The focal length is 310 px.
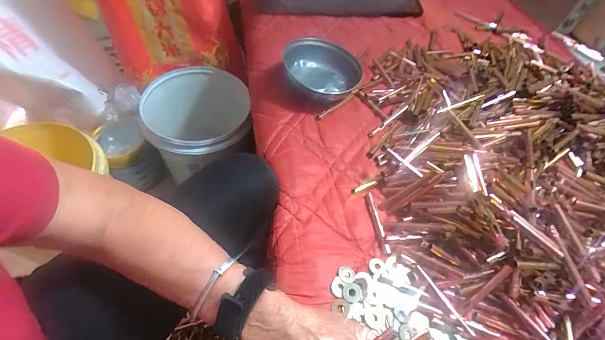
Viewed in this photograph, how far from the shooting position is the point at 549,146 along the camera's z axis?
47.4cm

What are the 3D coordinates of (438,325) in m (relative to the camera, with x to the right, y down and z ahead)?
(0.156, 0.178, 0.353)

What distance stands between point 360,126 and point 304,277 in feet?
0.88

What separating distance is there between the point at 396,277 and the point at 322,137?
23.2 centimetres

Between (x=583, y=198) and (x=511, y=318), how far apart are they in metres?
0.23

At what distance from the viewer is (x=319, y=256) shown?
38.2cm

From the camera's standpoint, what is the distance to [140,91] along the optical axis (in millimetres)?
871

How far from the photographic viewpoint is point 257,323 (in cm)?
27.1

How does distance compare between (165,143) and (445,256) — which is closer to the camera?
(445,256)

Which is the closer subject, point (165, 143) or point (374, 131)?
point (374, 131)

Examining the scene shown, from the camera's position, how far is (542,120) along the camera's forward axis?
0.51 m

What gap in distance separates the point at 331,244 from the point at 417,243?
11.1cm

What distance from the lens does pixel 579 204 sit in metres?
0.44

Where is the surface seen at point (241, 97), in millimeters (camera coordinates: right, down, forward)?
(-180, -213, 908)

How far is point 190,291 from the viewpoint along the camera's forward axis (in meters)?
0.28

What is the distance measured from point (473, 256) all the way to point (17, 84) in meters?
1.03

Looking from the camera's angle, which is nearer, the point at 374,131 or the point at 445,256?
the point at 445,256

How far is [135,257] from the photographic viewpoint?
0.28m

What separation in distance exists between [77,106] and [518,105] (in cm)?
103.8

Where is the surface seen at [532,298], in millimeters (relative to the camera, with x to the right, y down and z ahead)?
(259, 145, 349)

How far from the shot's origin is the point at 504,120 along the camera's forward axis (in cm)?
51.1

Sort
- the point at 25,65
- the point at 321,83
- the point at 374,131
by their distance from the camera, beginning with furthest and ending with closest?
the point at 25,65 → the point at 321,83 → the point at 374,131

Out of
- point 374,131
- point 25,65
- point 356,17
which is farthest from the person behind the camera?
point 25,65
